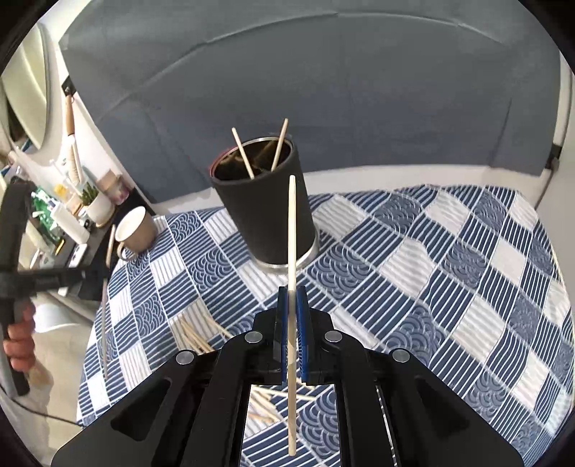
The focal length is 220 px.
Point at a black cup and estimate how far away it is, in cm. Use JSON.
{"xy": [256, 203], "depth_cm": 23.0}
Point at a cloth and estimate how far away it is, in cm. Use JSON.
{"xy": [450, 274], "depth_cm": 25.2}
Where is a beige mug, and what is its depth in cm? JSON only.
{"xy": [136, 232], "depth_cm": 39.0}
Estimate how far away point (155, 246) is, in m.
0.44
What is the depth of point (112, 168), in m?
0.46
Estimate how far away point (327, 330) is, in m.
0.09
